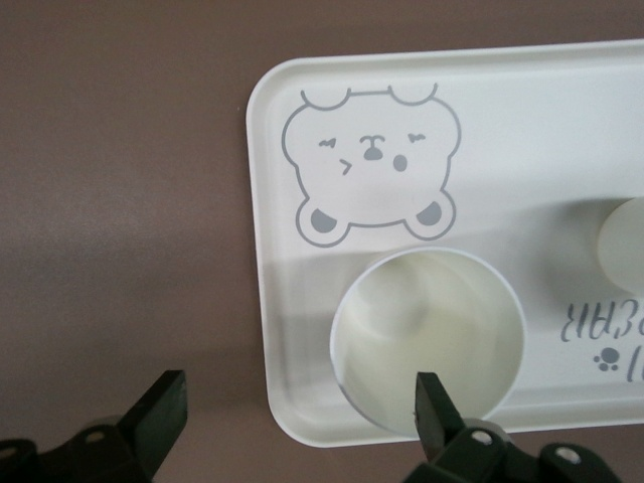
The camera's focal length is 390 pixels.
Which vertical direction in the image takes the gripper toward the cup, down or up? up
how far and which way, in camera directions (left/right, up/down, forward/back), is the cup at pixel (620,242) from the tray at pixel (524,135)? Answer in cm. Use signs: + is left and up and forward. (-4.7, -6.3, -1.2)
